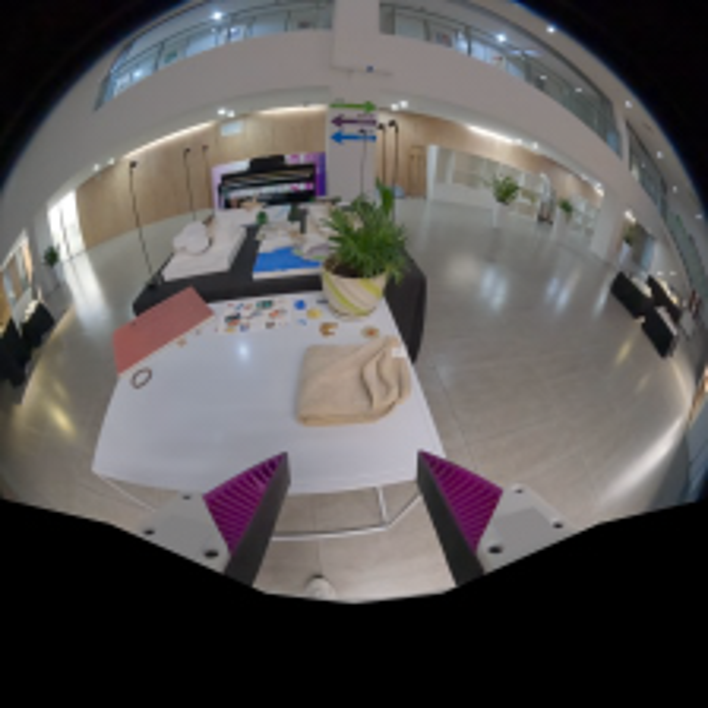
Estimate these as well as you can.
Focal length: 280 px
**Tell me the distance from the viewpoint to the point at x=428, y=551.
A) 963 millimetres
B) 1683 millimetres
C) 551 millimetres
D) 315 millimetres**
A

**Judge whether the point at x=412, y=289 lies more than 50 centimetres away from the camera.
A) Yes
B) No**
A

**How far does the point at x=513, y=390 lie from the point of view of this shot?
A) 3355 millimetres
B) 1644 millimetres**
B

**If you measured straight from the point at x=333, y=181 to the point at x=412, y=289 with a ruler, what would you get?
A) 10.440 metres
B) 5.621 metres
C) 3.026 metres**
C

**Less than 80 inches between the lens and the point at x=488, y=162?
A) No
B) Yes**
A

